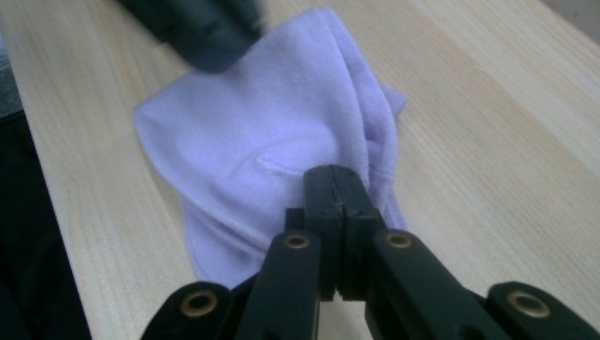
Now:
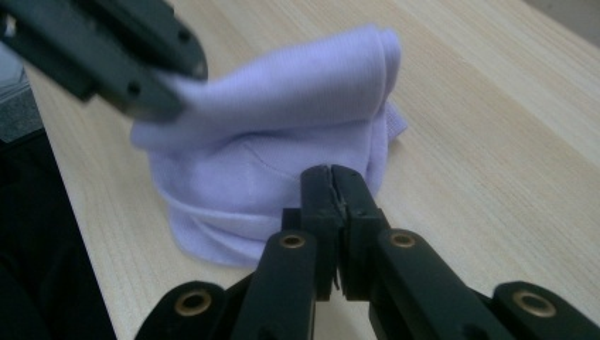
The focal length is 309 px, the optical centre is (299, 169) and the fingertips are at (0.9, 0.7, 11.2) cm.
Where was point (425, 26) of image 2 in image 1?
[441, 28]
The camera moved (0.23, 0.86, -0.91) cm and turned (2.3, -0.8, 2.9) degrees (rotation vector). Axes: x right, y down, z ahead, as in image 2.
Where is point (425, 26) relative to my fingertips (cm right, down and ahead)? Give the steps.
Same point in image 1: (441, 28)
Lens distortion: small
Without the rotation = (441, 28) rotated by (-2.3, 0.8, -2.9) degrees = (437, 35)
Shift in x = 437 - 425 = 12 px
Pixels from centre = 437 - 299 = 138 px
Depth = (focal length · move right - pixels from centre · move ahead) / shift = (309 · 0.23 - 138 · (-0.91)) / 12 = (71.07 - (-125.58)) / 12 = 196.65 / 12 = 16.4 cm
Right of the camera = (x - centre x) · depth / focal length = (425 - 299) · 16.4 / 309 = 6.7 cm
Down from the camera = (y - centre y) · depth / focal length = (26 - 169) · 16.4 / 309 = -7.6 cm
From the fingertips = (right, down, depth) - fingertips = (6.7, -7.6, 16.4) - (0.9, 0.7, 11.2) = (5.8, -8.3, 5.2) cm
Between the fingers? no
